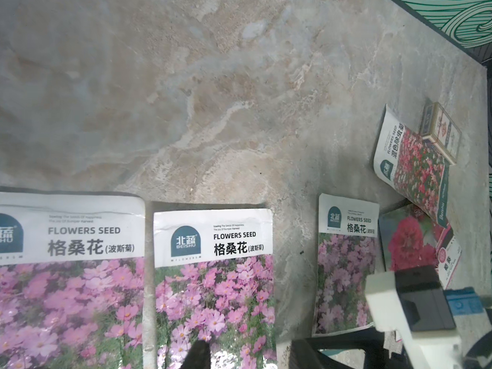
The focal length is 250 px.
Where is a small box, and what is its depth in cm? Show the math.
Position in the image: (441, 131)
Edge pixels: (423, 111), (457, 155)
Apparent size = √((457 − 423)² + (155 − 111)²) = 56 px
True size ≈ 9.4 cm
Depth = focal length × true size ÷ apparent size = 250 × 9.4 ÷ 56 = 42.0 cm
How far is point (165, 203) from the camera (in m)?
0.21
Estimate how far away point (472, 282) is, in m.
0.48
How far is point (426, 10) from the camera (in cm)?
43.9
